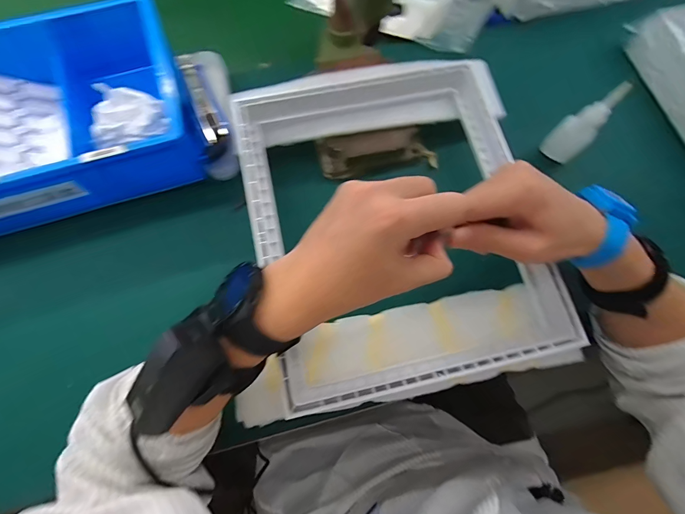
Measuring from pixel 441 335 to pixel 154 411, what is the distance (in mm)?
251

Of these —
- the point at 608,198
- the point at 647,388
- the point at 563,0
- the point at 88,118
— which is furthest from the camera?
the point at 563,0

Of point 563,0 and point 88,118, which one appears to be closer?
point 88,118

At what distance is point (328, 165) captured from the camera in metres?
0.403

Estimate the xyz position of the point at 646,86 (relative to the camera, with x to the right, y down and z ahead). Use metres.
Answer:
(0.410, -0.230, 0.452)

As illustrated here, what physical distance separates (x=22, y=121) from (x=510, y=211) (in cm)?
52.7

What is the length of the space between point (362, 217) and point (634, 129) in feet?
1.660

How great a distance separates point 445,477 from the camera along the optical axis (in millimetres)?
410

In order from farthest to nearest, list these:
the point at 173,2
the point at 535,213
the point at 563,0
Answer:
1. the point at 173,2
2. the point at 563,0
3. the point at 535,213

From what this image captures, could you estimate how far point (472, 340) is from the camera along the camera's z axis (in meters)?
0.330

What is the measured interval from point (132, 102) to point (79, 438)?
0.357 metres

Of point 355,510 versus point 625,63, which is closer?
point 355,510

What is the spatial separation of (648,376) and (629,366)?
0.016 m

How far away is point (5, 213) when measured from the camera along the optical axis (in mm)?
348

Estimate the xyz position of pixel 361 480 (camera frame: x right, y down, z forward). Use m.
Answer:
(0.026, 0.309, 0.462)

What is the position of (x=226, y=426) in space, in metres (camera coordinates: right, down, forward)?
(-0.107, 0.157, 0.309)

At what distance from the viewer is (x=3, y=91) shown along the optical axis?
0.385 m

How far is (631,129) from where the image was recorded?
47.3 cm

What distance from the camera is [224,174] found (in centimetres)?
38.7

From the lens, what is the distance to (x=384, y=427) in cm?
51.4

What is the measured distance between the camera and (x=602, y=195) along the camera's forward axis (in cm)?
26.9

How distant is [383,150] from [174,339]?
0.999ft
